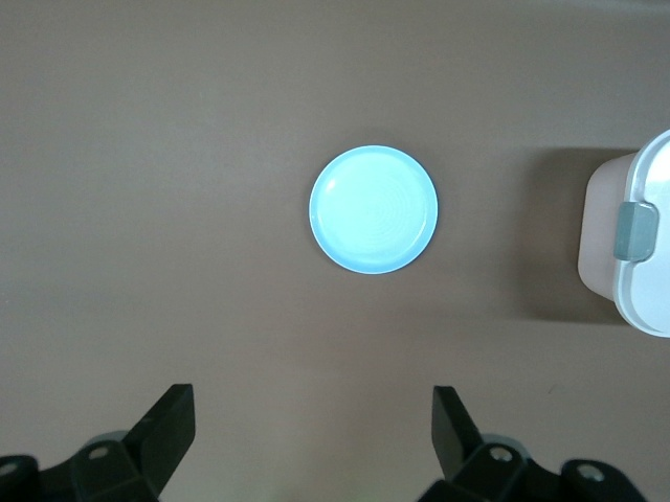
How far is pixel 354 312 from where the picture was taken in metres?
0.63

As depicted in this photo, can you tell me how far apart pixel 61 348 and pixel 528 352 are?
0.75 metres

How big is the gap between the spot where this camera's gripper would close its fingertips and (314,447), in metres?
0.56

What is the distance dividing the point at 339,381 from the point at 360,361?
47 mm

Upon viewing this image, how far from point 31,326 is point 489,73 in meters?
0.81

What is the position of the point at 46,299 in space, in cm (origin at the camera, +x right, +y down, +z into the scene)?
(-47.2, 7.2, 65.1)

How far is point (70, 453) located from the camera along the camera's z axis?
0.69 m

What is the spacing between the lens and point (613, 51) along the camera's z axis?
1.848 ft

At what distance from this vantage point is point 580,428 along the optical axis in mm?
638

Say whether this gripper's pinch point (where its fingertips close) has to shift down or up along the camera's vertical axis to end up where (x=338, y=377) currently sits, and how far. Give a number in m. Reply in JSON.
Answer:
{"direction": "down", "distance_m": 0.131}

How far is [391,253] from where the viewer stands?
0.61 meters

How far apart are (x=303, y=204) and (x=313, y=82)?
17.8 centimetres

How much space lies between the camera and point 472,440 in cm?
11.6

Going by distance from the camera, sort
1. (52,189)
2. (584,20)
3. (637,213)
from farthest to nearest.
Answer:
(52,189) → (584,20) → (637,213)

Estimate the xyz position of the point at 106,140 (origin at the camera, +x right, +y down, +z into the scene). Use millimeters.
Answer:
(-353, -175, 613)

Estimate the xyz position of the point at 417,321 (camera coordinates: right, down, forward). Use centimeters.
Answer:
(12.2, 10.2, 62.8)

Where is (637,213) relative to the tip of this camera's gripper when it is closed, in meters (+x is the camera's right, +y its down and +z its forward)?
(0.335, -0.108, 0.273)

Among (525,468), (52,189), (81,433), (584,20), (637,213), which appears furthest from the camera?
(81,433)

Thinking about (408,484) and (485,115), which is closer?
(485,115)

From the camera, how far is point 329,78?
1.923ft

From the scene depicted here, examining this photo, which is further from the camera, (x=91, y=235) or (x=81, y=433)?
(x=81, y=433)

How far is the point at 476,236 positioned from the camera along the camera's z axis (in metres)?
0.61

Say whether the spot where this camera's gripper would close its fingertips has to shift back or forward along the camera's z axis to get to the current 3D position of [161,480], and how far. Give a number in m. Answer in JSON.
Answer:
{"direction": "back", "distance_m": 0.039}

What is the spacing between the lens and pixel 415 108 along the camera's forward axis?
1.923 feet

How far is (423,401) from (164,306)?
1.437 feet

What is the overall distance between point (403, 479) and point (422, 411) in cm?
12.4

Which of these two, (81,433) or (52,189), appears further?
(81,433)
